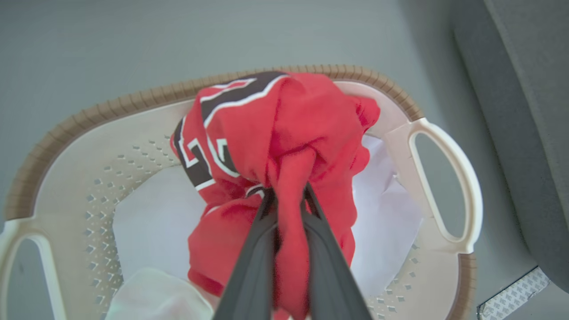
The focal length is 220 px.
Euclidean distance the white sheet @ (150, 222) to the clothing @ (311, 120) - 183 millimeters
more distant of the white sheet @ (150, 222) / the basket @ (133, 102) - the white sheet
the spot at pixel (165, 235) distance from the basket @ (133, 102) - 120 millimeters
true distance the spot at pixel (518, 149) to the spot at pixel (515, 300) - 261 millimeters
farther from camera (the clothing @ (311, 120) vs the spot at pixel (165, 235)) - the spot at pixel (165, 235)
